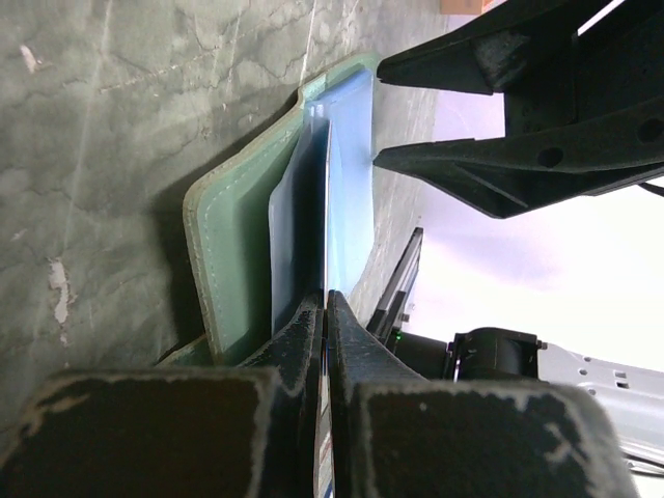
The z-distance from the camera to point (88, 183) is 0.067 metres.
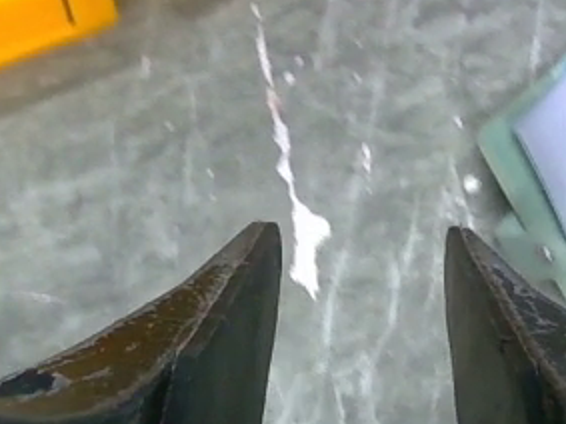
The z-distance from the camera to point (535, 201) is 0.341 metres.
